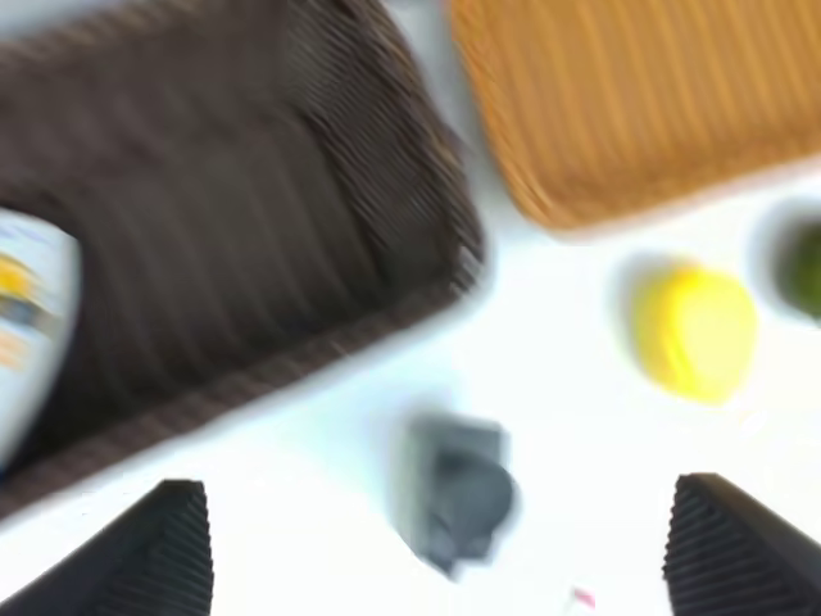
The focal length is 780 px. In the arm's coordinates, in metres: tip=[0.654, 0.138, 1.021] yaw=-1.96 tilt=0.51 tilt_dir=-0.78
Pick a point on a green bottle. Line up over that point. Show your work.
Green bottle: pixel (456, 493)
Where the gripper would land: (305, 406)
Offset right in the picture ≈ 0.053 m
Offset up in the picture ≈ -0.030 m
Picture right, in the arm's axes = (cos(yaw), sin(yaw)) = (cos(-1.96), sin(-1.96)) = (-0.379, -0.925)
Picture up, in the arm's axes = (-sin(yaw), cos(yaw)) = (0.925, -0.379)
Move = offset right × picture right + offset up × picture up = 0.053 × (-0.379, -0.925) + (-0.030) × (0.925, -0.379) = (-0.048, -0.038) m
Goal = tip + move = (0.654, 0.138) + (-0.048, -0.038) = (0.606, 0.100) m
Length of the move = √((-0.048)² + (-0.038)²) = 0.061 m
Lined up before the move (within 0.02 m)? 0.061 ≥ 0.02, so no
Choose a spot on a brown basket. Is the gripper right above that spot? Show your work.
Brown basket: pixel (423, 143)
Where the gripper would land: (305, 406)
Offset right in the picture ≈ 0.049 m
Offset up in the picture ≈ 0.125 m
Picture right, in the arm's axes = (cos(yaw), sin(yaw)) = (cos(-1.96), sin(-1.96)) = (-0.379, -0.925)
Picture up, in the arm's axes = (-sin(yaw), cos(yaw)) = (0.925, -0.379)
Move = offset right × picture right + offset up × picture up = 0.049 × (-0.379, -0.925) + 0.125 × (0.925, -0.379) = (0.097, -0.093) m
Goal = tip + move = (0.654, 0.138) + (0.097, -0.093) = (0.751, 0.045) m
Length of the move = √(0.097² + (-0.093)²) = 0.134 m
Lined up (within 0.02 m)? 0.134 ≥ 0.02, so no
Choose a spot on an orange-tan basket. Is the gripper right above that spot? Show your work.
Orange-tan basket: pixel (642, 104)
Where the gripper would land: (305, 406)
Offset right in the picture ≈ 0.200 m
Offset up in the picture ≈ 0.177 m
Picture right, in the arm's axes = (cos(yaw), sin(yaw)) = (cos(-1.96), sin(-1.96)) = (-0.379, -0.925)
Picture up, in the arm's axes = (-sin(yaw), cos(yaw)) = (0.925, -0.379)
Move = offset right × picture right + offset up × picture up = 0.200 × (-0.379, -0.925) + 0.177 × (0.925, -0.379) = (0.088, -0.252) m
Goal = tip + move = (0.654, 0.138) + (0.088, -0.252) = (0.742, -0.114) m
Length of the move = √(0.088² + (-0.252)²) = 0.267 m
Lined up (within 0.02 m)? 0.267 ≥ 0.02, so no
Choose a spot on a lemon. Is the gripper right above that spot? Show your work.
Lemon: pixel (693, 327)
Where the gripper would land: (305, 406)
Offset right in the picture ≈ 0.202 m
Offset up in the picture ≈ 0.041 m
Picture right, in the arm's axes = (cos(yaw), sin(yaw)) = (cos(-1.96), sin(-1.96)) = (-0.379, -0.925)
Picture up, in the arm's axes = (-sin(yaw), cos(yaw)) = (0.925, -0.379)
Move = offset right × picture right + offset up × picture up = 0.202 × (-0.379, -0.925) + 0.041 × (0.925, -0.379) = (-0.039, -0.202) m
Goal = tip + move = (0.654, 0.138) + (-0.039, -0.202) = (0.615, -0.064) m
Length of the move = √((-0.039)² + (-0.202)²) = 0.206 m
Lined up (within 0.02 m)? 0.206 ≥ 0.02, so no
